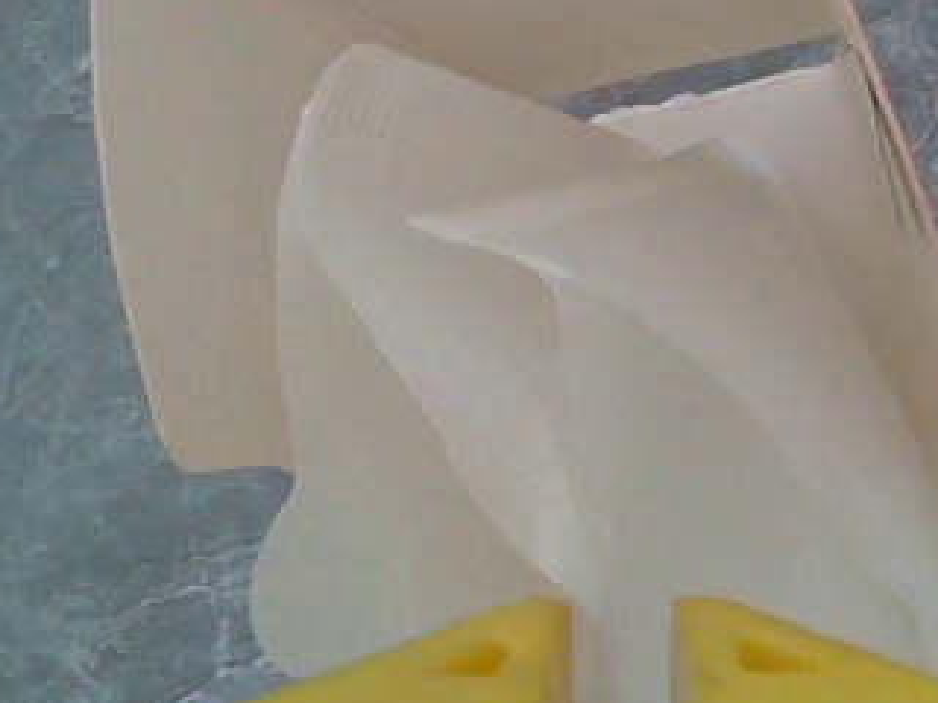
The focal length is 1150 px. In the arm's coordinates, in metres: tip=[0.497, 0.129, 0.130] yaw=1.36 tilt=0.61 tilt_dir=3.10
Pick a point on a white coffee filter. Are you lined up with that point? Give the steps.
White coffee filter: at (552, 376)
Going straight down, the gripper lands at: (696, 512)
Gap right in the picture ≈ -0.008 m
Gap up in the picture ≈ 0.023 m
Picture right, in the arm's axes = (cos(yaw), sin(yaw)) = (cos(1.36), sin(1.36)) = (0.209, 0.978)
Picture up, in the arm's axes = (-sin(yaw), cos(yaw)) = (-0.978, 0.209)
Move = gap right × picture right + gap up × picture up = -0.008 × (0.209, 0.978) + 0.023 × (-0.978, 0.209) = (-0.024, -0.003) m
New position = tip + move = (0.497, 0.129) + (-0.024, -0.003) = (0.473, 0.126) m
Distance to move = √((-0.024)² + (-0.003)²) = 0.024 m
Lined up (within 0.02 m)? 0.024 ≥ 0.02, so no
